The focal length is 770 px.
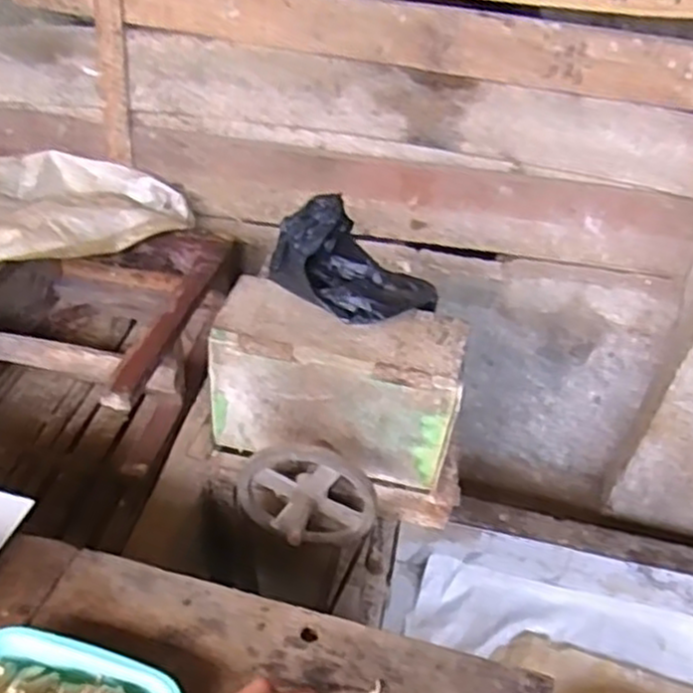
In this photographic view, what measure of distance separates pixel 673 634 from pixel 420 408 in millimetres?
1082

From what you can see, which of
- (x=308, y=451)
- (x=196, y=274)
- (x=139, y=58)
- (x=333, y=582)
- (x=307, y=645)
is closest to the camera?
(x=307, y=645)

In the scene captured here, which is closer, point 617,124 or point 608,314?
point 617,124

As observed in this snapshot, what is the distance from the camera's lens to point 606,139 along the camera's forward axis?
166.7 centimetres

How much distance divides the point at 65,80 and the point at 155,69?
219 millimetres

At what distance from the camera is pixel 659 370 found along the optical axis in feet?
5.753

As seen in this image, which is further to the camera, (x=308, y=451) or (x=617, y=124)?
(x=617, y=124)

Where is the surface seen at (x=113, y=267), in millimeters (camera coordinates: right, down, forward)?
(-513, -170, 1717)

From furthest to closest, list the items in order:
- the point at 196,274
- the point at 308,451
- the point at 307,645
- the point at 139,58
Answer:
the point at 139,58, the point at 196,274, the point at 308,451, the point at 307,645

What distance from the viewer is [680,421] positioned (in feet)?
5.743

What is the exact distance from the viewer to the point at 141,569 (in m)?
0.834

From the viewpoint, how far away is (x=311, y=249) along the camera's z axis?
1085 millimetres

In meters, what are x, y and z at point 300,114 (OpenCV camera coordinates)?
(-0.098, -0.492, 1.705)

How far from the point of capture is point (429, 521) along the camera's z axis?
1140 millimetres

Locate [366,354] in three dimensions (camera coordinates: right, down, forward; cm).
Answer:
(2.7, 1.2, 103.5)

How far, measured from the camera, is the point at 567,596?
1.729 metres

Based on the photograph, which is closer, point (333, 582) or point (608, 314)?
point (333, 582)

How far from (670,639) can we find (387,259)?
109.4 centimetres

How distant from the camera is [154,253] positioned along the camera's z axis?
5.463ft

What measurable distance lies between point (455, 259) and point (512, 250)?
5.15 inches

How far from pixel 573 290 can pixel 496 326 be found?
191mm

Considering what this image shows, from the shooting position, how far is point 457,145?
5.584ft

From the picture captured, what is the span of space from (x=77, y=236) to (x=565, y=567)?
126.6cm
